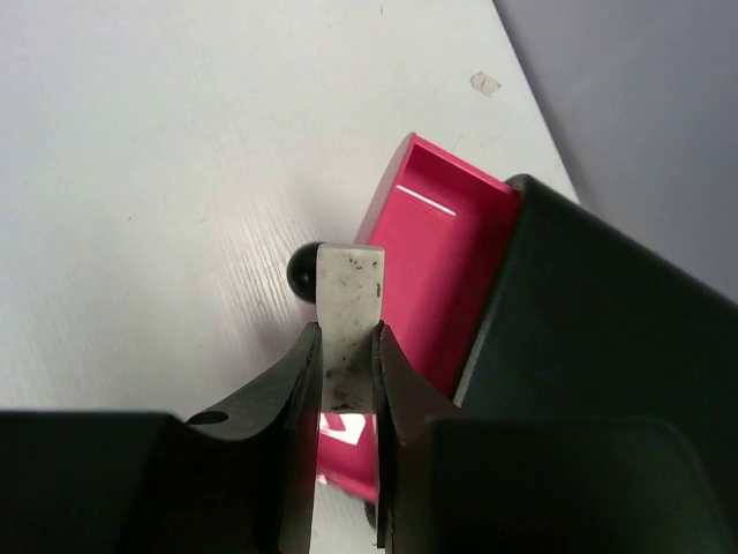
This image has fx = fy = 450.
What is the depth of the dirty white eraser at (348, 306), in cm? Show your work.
Actual span: about 5.5 cm
Edges: (344, 412), (351, 245)
Span in pixels = sqrt((351 - 344)^2 + (412 - 245)^2) = 167 px
Distance = focal length * actual span / span in pixels = 450 * 5.5 / 167 = 14.8 cm
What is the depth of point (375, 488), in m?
0.196
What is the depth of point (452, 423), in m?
0.034
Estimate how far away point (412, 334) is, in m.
0.238
